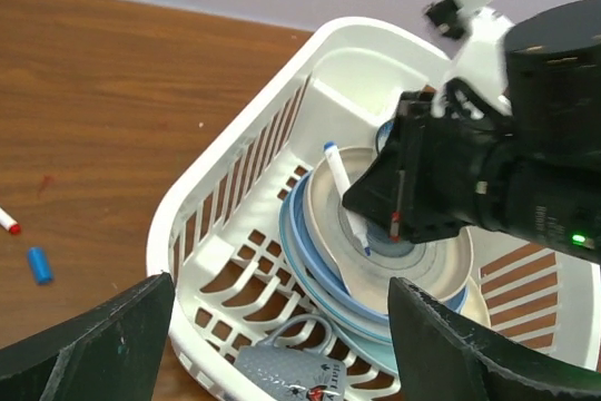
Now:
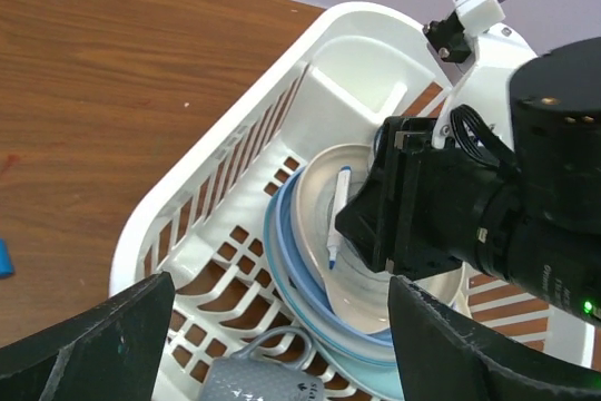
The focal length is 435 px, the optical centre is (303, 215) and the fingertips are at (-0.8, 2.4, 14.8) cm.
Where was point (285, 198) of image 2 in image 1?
[297, 198]
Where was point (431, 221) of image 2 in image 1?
[433, 184]
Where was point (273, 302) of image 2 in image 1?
[291, 296]
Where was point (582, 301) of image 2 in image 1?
[572, 234]
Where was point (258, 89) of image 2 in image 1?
[265, 95]
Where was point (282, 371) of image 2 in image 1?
[305, 355]
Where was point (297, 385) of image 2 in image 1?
[321, 366]
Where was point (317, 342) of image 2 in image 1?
[338, 327]
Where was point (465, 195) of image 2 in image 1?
[464, 156]
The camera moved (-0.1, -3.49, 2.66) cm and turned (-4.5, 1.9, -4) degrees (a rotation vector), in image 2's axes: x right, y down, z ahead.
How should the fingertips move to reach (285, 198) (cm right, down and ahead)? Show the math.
In image 1: (297, 198)
Lens distortion: small
Corrected for the turn = (297, 198) rotated by (4.5, -1.9, 4) degrees = (285, 163)
Disparity in y = 163 − 198 = -35 px
Pixels from centre = 163 − 215 = -52 px
Depth = (focal length × move down − pixels from centre × move ahead) / disparity = (435 × (-3.49) − (-52) × 2.66) / (-35) = (-1518.15 − (-138.32)) / (-35) = -1379.83 / (-35) = 39.4 cm
Right of the camera = (x − centre x) × depth / focal length = (285 − 303) × 39.4 / 435 = -1.6 cm
Down from the camera = (y − centre y) × depth / focal length = (198 − 215) × 39.4 / 435 = -1.5 cm
From the fingertips = (right, down, depth) − fingertips = (-1.6, -1.5, 39.4) − (-0.8, 2.4, 14.8) = (-0.8, -3.9, 24.6) cm
Between the fingers? no
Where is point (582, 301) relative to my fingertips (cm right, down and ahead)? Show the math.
In image 1: (572, 234)
Lens distortion: small
Corrected for the turn = (572, 234) rotated by (4.5, -1.9, 4) degrees = (551, 218)
Disparity in y = 218 − 301 = -83 px
Pixels from centre = 218 − 215 = 3 px
Depth = (focal length × move down − pixels from centre × move ahead) / disparity = (435 × (-3.49) − 3 × 2.66) / (-83) = (-1518.15 − 7.98) / (-83) = -1526.13 / (-83) = 18.4 cm
Right of the camera ≈ 12.0 cm
Down from the camera ≈ 3.7 cm
From the fingertips = (right, down, depth) − fingertips = (12.0, 3.7, 18.4) − (-0.8, 2.4, 14.8) = (12.8, 1.3, 3.6) cm
Between the fingers? no
